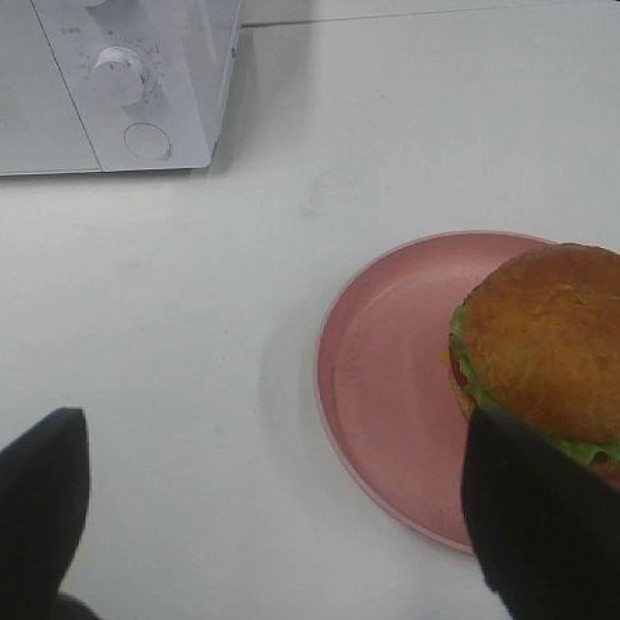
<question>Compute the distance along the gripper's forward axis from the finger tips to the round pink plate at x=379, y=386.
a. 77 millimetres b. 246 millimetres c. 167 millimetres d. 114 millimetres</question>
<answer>b</answer>
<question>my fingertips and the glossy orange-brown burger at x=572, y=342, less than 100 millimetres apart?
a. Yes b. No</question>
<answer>b</answer>
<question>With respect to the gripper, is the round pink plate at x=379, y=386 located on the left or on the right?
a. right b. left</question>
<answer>a</answer>
